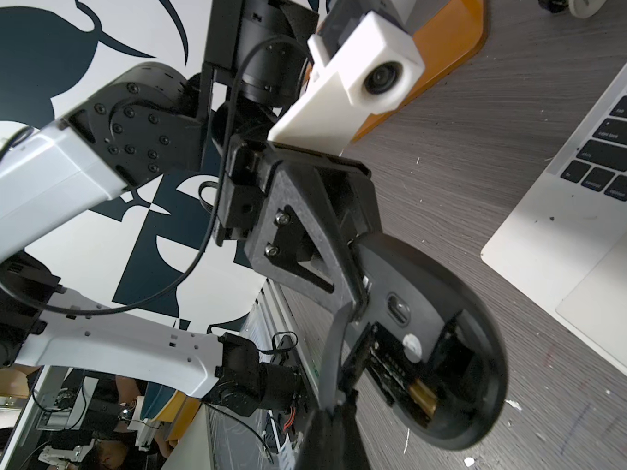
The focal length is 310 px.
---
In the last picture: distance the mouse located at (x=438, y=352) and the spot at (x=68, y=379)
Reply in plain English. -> Taking depth into account, the mouse located at (x=438, y=352) and the spot at (x=68, y=379) are 36.7 inches apart.
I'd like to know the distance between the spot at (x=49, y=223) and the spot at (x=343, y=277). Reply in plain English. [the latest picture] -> The direct distance between the spot at (x=49, y=223) and the spot at (x=343, y=277) works out to 9.7 inches.
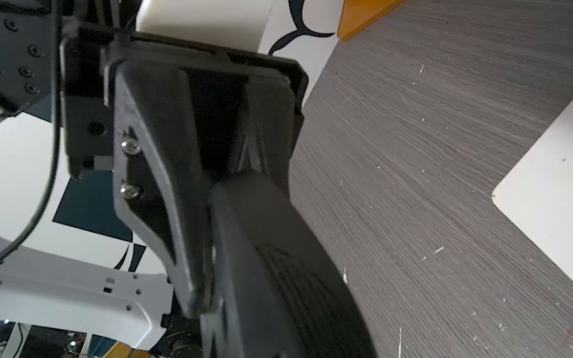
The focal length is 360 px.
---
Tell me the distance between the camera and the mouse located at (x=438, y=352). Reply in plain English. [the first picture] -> Along the camera's viewing axis, the mouse located at (x=438, y=352) is 4.1 inches out.
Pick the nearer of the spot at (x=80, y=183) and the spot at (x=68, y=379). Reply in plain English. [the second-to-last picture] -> Comparing how far the spot at (x=80, y=183) and the spot at (x=68, y=379) are from the camera, the nearer is the spot at (x=80, y=183).
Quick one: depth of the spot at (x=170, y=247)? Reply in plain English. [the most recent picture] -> The spot at (x=170, y=247) lies at roughly 5.0 inches from the camera.
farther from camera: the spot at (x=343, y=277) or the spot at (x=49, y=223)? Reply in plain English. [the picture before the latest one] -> Of the two, the spot at (x=343, y=277) and the spot at (x=49, y=223), the farther is the spot at (x=49, y=223).
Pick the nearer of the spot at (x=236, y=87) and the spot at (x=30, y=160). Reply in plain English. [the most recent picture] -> Looking at the spot at (x=236, y=87) and the spot at (x=30, y=160), what sits nearer the lens is the spot at (x=236, y=87).
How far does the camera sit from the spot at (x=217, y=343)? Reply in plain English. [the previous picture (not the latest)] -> The spot at (x=217, y=343) sits 16.9 inches from the camera.
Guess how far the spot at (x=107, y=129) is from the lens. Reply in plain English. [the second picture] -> Relative to the camera, the spot at (x=107, y=129) sits at a depth of 6.2 inches.
